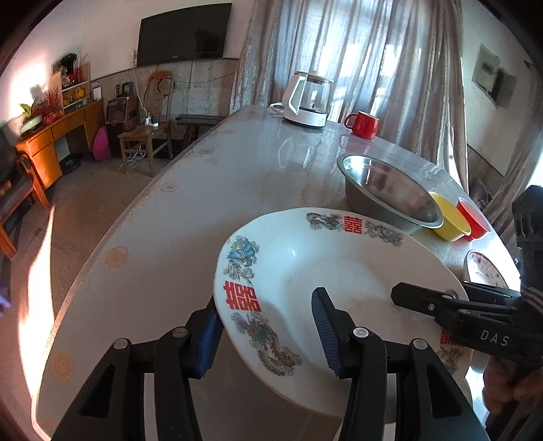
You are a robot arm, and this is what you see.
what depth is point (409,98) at 116.0 cm
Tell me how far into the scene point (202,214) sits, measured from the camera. 21.7 cm
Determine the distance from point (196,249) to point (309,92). 53.8 cm
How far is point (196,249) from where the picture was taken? 18.5 cm
